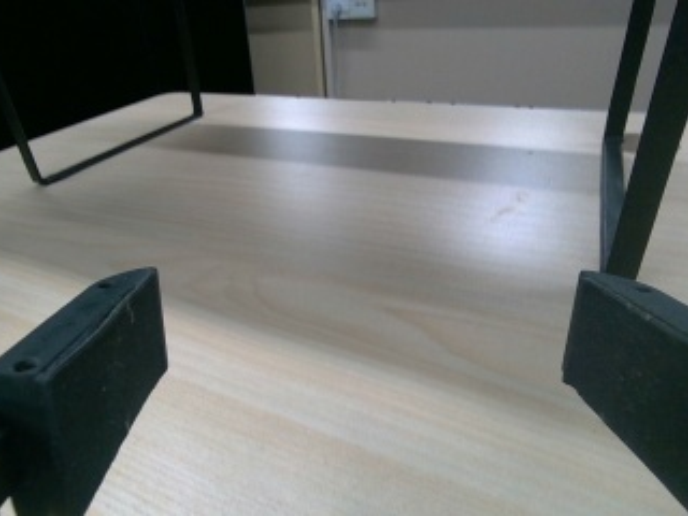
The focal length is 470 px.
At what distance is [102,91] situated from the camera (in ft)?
3.49

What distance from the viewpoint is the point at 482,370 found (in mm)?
148

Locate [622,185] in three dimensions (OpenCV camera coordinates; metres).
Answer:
(0.143, -0.037, 0.249)

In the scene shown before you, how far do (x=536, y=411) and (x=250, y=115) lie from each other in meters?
0.35

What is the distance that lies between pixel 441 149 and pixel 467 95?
1.21 m

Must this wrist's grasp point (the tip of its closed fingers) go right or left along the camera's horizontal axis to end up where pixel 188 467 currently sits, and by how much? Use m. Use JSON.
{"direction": "left", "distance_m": 0.044}

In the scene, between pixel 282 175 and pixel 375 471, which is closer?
pixel 375 471

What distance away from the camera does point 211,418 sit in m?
0.14

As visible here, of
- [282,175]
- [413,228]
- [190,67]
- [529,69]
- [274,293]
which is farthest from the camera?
[529,69]

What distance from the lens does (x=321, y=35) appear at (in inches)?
60.93

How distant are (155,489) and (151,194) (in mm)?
198

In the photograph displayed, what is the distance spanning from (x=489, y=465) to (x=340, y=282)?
0.295 ft

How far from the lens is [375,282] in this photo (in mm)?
189

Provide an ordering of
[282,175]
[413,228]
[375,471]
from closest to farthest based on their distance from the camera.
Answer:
[375,471] → [413,228] → [282,175]

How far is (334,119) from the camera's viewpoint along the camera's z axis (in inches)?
15.06

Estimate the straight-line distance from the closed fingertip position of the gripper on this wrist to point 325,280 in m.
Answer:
0.08

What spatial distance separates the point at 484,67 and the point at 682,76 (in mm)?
1350

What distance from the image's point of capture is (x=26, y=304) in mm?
186

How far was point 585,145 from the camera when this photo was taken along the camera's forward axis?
0.31 m

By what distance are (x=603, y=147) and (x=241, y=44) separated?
4.267ft

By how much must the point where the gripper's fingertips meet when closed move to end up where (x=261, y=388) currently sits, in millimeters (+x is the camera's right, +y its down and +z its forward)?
(-28, 31, 30)

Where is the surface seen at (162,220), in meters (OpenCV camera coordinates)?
(-0.097, -0.020, 0.244)

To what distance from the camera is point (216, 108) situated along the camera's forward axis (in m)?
0.44

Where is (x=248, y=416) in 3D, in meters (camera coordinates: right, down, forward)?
(-0.028, 0.046, 0.135)

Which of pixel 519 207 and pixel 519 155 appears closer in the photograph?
pixel 519 207

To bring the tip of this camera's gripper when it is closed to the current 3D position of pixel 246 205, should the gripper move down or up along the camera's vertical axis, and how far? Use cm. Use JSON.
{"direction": "up", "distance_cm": 3.8}
